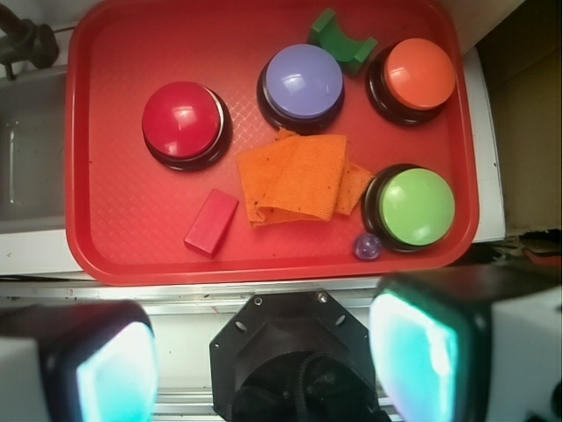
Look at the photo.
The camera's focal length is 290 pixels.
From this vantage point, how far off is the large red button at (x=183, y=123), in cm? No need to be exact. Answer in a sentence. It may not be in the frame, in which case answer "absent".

The large red button at (x=183, y=123) lies at roughly 27 cm from the camera.

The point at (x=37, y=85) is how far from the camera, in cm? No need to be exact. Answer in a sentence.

The z-distance from the camera to the point at (x=37, y=85) is 32 cm.

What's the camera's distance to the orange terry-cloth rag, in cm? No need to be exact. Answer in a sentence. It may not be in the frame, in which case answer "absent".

The z-distance from the camera to the orange terry-cloth rag is 25 cm.

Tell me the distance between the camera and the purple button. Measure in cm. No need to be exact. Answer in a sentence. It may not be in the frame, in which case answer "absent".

The depth of the purple button is 27 cm.

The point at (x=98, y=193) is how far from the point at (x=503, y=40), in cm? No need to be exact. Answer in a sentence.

In the real scene, the point at (x=503, y=40) and the point at (x=98, y=193) are separated by 47 cm, point to point.

